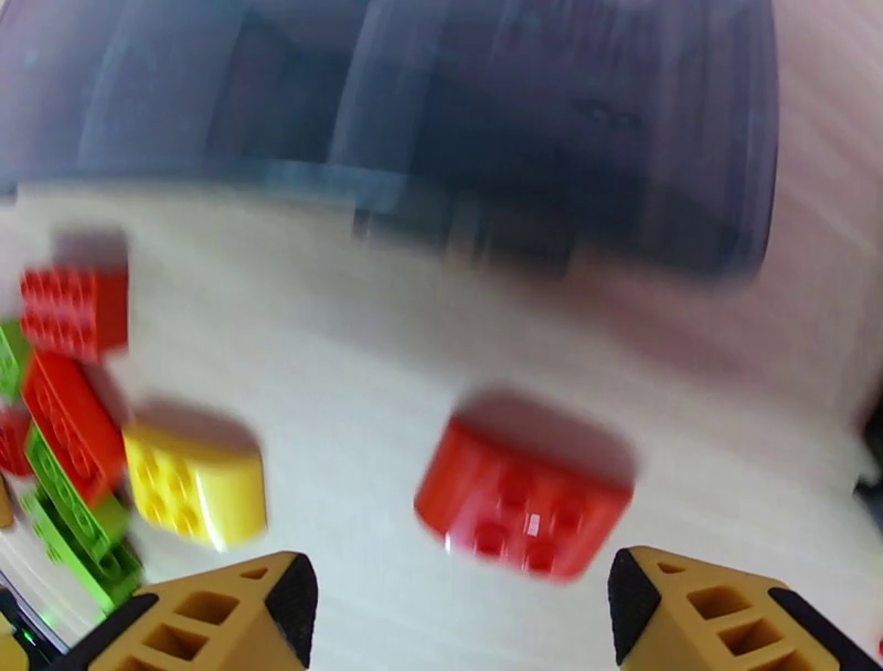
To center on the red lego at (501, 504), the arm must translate right.
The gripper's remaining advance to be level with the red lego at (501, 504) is 3 cm.
